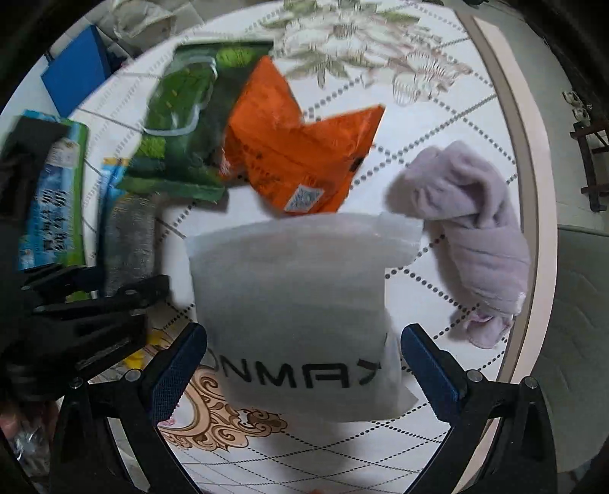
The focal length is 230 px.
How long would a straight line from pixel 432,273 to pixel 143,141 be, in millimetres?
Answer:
183
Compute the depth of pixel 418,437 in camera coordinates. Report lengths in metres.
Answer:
0.139
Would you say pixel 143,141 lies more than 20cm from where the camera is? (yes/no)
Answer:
no
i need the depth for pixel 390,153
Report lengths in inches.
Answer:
4.4
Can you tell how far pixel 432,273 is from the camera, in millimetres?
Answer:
116
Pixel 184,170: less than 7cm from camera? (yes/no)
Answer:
no
